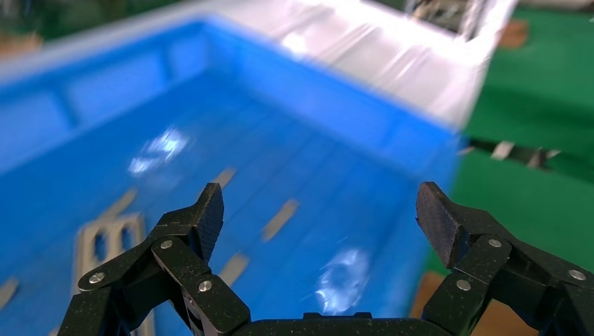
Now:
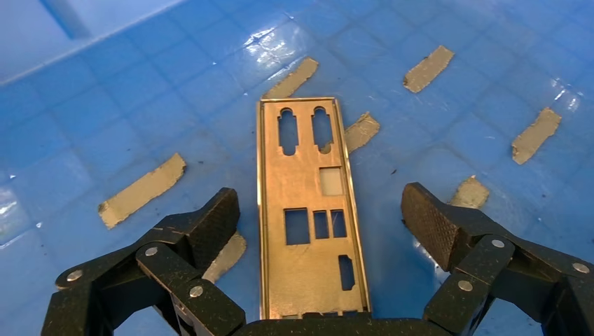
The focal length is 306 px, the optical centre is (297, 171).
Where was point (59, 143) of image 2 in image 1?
out of view
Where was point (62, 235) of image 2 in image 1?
out of view
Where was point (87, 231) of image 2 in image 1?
out of view
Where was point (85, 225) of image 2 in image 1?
out of view
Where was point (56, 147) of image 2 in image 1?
out of view
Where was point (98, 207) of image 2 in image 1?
out of view
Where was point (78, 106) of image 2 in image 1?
out of view
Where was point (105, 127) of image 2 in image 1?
out of view
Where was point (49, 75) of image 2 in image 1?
out of view
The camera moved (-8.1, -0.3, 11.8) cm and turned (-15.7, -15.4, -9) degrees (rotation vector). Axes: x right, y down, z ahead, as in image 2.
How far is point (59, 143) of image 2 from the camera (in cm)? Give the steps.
In image 1: out of view, so can't triangulate
Depth by eye ≈ 21.0 cm
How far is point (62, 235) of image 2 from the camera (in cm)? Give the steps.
In image 1: out of view, so can't triangulate
Depth by eye ≈ 18.1 cm
